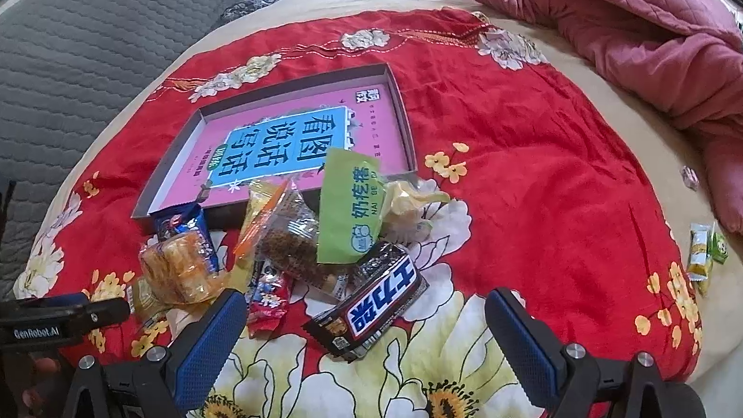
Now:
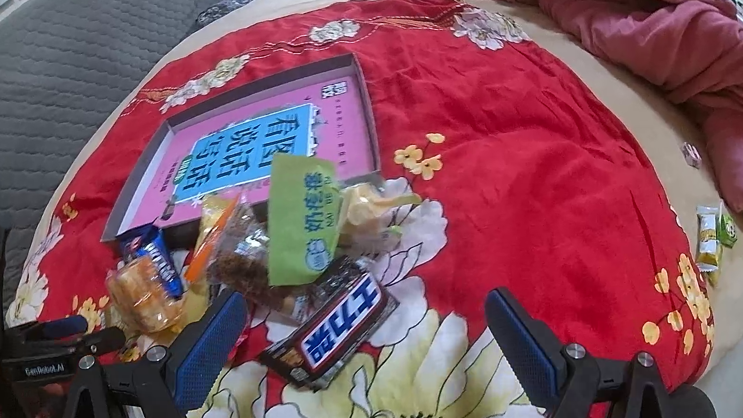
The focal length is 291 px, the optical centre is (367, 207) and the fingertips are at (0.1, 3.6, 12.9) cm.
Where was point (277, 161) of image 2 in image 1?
[331, 154]
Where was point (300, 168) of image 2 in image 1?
[349, 161]
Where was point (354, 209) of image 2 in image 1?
[398, 201]
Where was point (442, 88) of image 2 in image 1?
[467, 103]
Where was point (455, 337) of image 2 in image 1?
[478, 315]
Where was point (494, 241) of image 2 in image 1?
[511, 239]
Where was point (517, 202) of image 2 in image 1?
[531, 207]
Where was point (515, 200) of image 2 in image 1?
[529, 206]
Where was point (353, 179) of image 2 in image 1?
[394, 176]
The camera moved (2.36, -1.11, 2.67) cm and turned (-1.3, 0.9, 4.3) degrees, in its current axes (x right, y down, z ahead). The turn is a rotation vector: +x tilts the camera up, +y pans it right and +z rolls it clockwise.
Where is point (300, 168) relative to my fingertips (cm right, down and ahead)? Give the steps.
Match in image 1: (349, 161)
Lens distortion: small
Without the rotation = (349, 161) rotated by (1.3, -0.9, -4.3) degrees = (341, 156)
Disparity in x = 341 - 300 = 41 px
Pixels from centre = 341 - 367 = -26 px
Depth = (focal length × move right - pixels from centre × move ahead) / disparity = (291 × 2.36 - (-26) × 2.67) / 41 = (686.76 - (-69.42)) / 41 = 756.18 / 41 = 18.4 cm
Right of the camera ≈ -4.4 cm
Down from the camera ≈ -2.5 cm
Offset = (right, down, depth) - fingertips = (-4.4, -2.5, 18.4) - (0.1, 3.6, 12.9) = (-4.5, -6.1, 5.5) cm
Between the fingers? no
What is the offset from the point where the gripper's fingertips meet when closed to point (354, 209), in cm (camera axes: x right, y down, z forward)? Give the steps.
Match in image 1: (398, 201)
Lens distortion: small
Without the rotation = (398, 201) rotated by (1.3, -0.9, -4.3) degrees = (393, 192)
Disparity in x = 393 - 354 = 39 px
Pixels from centre = 393 - 367 = 26 px
Depth = (focal length × move right - pixels from centre × move ahead) / disparity = (291 × 2.36 - 26 × 2.67) / 39 = (686.76 - 69.42) / 39 = 617.34 / 39 = 15.8 cm
Right of the camera = (x - centre x) × depth / focal length = (354 - 367) × 15.8 / 291 = -0.7 cm
Down from the camera = (y - centre y) × depth / focal length = (209 - 207) × 15.8 / 291 = 0.1 cm
Offset = (right, down, depth) - fingertips = (-0.7, 0.1, 15.8) - (0.1, 3.6, 12.9) = (-0.8, -3.5, 2.9) cm
Between the fingers? no
